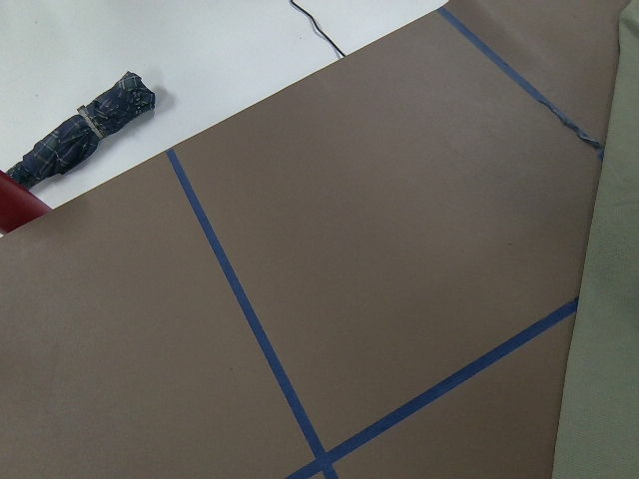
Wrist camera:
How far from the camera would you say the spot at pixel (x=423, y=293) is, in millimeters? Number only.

450

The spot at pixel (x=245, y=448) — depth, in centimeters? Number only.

41.2

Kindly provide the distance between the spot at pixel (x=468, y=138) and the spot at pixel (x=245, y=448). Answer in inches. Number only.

15.5

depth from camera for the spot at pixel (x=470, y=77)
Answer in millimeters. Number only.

557

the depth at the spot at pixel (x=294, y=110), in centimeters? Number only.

57.4

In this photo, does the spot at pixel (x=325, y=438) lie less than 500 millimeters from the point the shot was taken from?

Yep.

